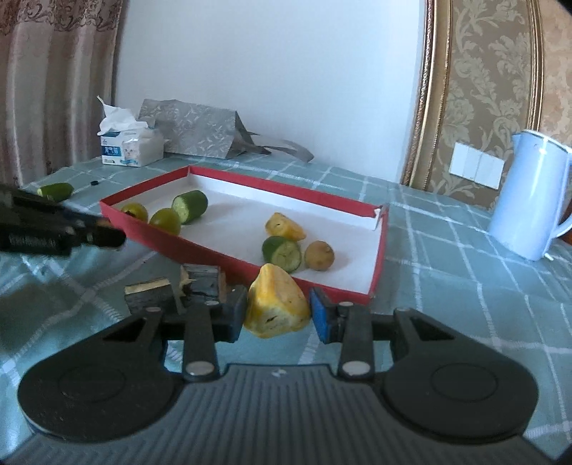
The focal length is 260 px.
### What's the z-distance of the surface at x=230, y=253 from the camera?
around 27.1 cm

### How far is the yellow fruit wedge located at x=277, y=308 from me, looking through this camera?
around 12.1 cm

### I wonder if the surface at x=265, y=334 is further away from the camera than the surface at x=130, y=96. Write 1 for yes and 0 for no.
0

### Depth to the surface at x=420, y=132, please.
around 59.9 cm

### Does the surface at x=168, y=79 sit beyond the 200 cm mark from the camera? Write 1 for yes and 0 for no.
0

